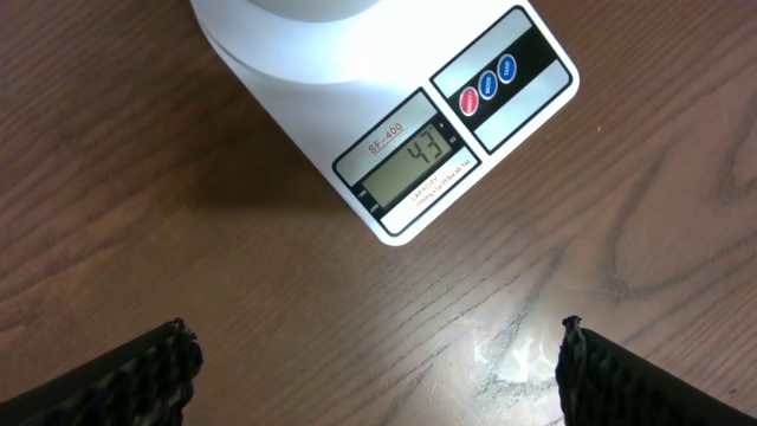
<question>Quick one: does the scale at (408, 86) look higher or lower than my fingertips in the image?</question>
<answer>In the image, the scale at (408, 86) appears higher than the fingertips.</answer>
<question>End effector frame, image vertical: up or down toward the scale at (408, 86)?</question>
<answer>Up in the wrist-cam view.</answer>
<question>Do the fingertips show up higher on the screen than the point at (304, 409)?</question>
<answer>Yes.</answer>
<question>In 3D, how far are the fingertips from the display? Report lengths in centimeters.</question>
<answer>The display is 14.1 cm away.</answer>
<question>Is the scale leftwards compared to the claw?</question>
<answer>No.</answer>
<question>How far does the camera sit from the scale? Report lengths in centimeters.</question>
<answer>The camera is 21.3 cm from the scale.</answer>
